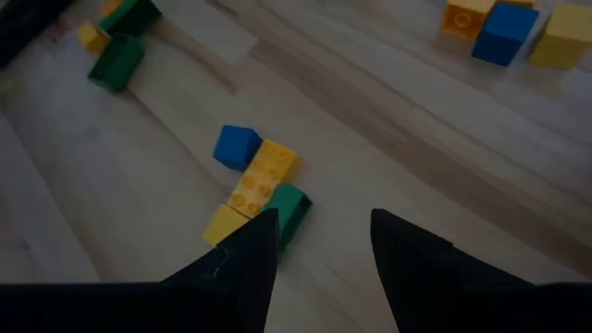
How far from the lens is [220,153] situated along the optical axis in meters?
0.249

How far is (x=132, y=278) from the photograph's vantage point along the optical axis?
0.264 metres

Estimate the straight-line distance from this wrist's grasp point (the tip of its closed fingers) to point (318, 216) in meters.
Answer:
0.133

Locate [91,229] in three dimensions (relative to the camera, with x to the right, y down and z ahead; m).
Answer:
(-0.205, 0.061, 0.293)

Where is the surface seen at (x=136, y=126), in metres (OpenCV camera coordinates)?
(-0.176, -0.046, 0.323)

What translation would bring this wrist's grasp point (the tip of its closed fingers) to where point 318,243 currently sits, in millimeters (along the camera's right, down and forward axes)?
(5, 40, 125)

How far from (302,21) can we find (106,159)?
0.833 feet

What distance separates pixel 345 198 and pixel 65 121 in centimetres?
34.6

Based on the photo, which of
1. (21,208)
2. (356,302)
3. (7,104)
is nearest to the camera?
(356,302)

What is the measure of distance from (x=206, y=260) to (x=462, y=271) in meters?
0.055

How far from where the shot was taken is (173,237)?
0.879 feet

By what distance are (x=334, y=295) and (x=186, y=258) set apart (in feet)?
0.427

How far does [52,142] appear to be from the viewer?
1.143 ft

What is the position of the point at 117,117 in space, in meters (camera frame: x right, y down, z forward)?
(-0.205, -0.058, 0.335)

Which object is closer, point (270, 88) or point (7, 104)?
point (270, 88)

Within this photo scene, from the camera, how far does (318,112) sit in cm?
27.2

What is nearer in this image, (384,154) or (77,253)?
(384,154)

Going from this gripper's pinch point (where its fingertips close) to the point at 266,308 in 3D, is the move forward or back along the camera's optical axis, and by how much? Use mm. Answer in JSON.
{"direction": "back", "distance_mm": 21}

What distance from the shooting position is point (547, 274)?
191 mm

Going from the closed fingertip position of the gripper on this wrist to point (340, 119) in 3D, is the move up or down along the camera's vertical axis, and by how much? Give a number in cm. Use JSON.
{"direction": "up", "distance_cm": 6.1}

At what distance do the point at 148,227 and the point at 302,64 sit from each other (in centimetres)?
21.3

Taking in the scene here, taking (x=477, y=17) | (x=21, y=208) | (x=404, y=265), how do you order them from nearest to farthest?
1. (x=404, y=265)
2. (x=477, y=17)
3. (x=21, y=208)

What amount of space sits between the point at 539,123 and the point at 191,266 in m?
0.263

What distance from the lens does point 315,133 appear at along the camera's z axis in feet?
0.873

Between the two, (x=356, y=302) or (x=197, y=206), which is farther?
(x=197, y=206)

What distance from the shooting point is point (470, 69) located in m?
0.249

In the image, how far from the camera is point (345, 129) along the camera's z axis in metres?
0.260
